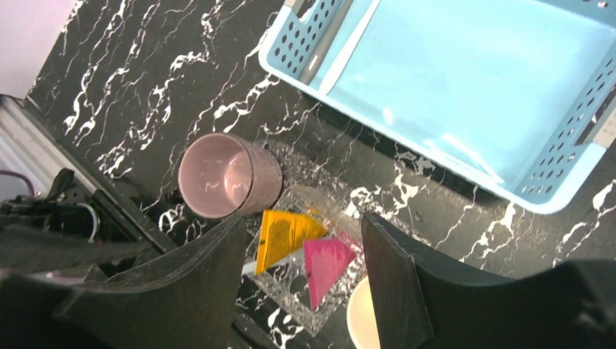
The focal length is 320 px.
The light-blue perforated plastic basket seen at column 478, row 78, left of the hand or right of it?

right

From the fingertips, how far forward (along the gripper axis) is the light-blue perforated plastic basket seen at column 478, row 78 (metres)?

0.206

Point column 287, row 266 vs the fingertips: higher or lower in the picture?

lower

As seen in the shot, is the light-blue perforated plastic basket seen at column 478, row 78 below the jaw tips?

no

